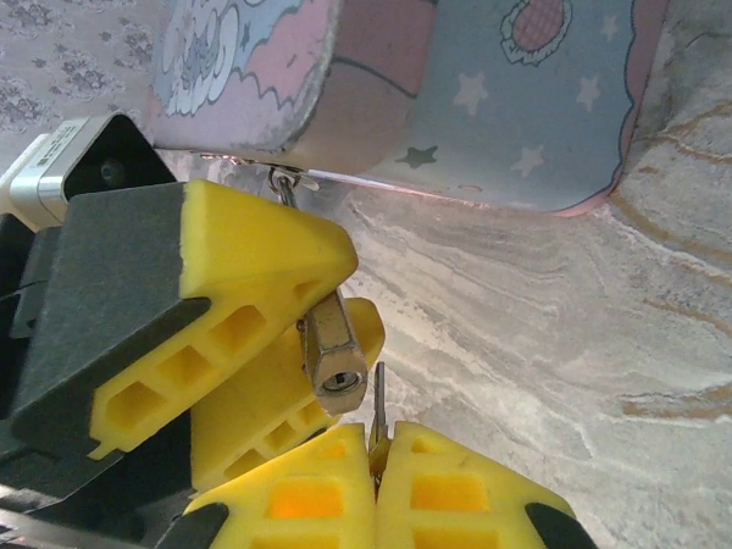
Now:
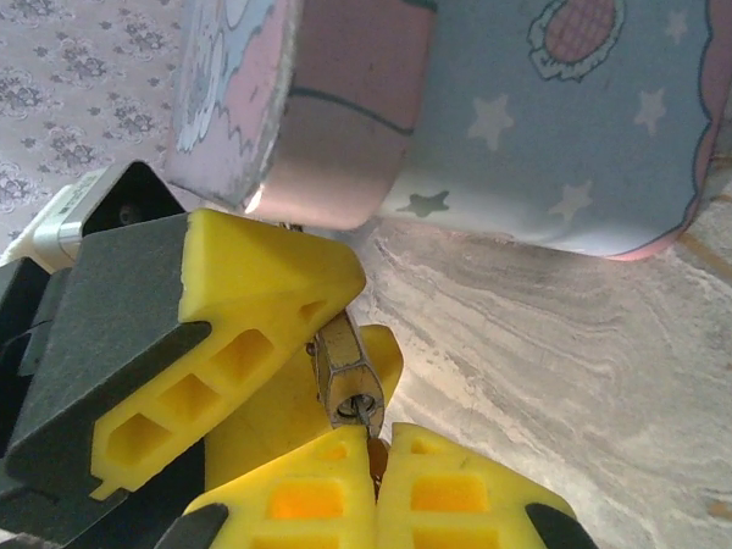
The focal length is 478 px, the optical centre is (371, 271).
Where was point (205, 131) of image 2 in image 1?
[218, 93]
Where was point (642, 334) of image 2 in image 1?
[582, 279]
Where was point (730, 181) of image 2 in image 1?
[654, 156]
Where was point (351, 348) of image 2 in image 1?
moved
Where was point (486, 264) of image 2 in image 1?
[454, 224]
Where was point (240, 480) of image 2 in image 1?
on the gripper
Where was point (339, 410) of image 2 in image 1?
moved
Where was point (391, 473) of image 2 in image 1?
on the gripper
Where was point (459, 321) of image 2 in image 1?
[428, 274]
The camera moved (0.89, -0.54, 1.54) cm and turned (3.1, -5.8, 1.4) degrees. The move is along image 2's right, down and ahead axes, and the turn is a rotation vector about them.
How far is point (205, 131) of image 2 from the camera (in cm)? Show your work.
In image 1: (218, 93)
Lens distortion: small
Without the rotation = (218, 93) rotated by (-3.1, 5.8, -1.4) degrees = (268, 129)
Disparity in x = 268 - 205 = 63 px
Pixels from centre = 268 - 371 = -103 px
Depth = (focal length * move right - pixels from centre * move ahead) / disparity = (478 * 0.89 - (-103) * 1.54) / 63 = (425.42 - (-158.62)) / 63 = 584.04 / 63 = 9.3 cm
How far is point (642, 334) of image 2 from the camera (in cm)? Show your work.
In image 1: (582, 279)
Lens distortion: small
Without the rotation = (582, 279) rotated by (-3.1, 5.8, -1.4) degrees = (644, 300)
Disparity in y = 300 - 334 = -34 px
Pixels from centre = 300 - 271 = 29 px
Depth = (focal length * move down - pixels from centre * move ahead) / disparity = (478 * (-0.54) - 29 * 1.54) / (-34) = (-258.12 - 44.66) / (-34) = -302.78 / (-34) = 8.9 cm
